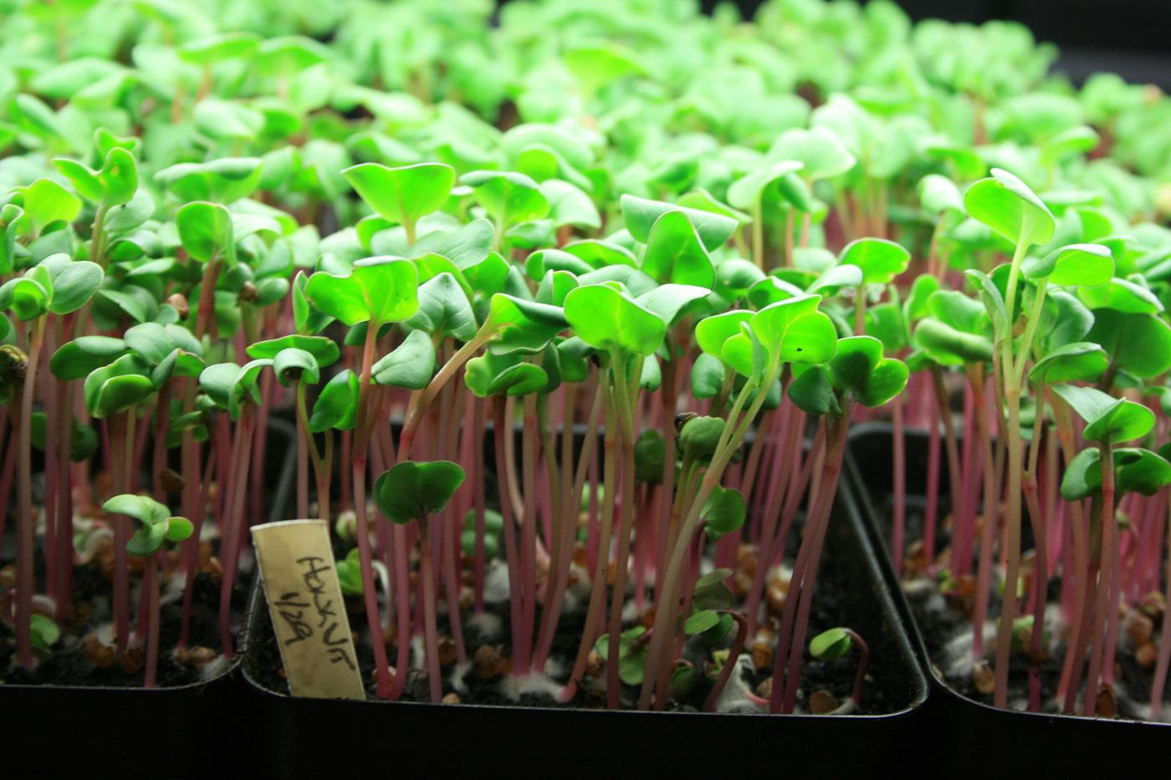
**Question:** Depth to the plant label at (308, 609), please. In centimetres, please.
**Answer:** about 31.2 centimetres

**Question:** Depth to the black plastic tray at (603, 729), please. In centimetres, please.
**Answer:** about 30.8 centimetres

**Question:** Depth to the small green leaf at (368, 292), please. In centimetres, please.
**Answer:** about 29.5 centimetres

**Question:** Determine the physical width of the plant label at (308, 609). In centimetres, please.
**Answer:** about 1.4 centimetres

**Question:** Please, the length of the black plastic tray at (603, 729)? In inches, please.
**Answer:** about 5.0 inches

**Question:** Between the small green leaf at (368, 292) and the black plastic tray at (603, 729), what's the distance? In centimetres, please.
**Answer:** about 9.3 centimetres

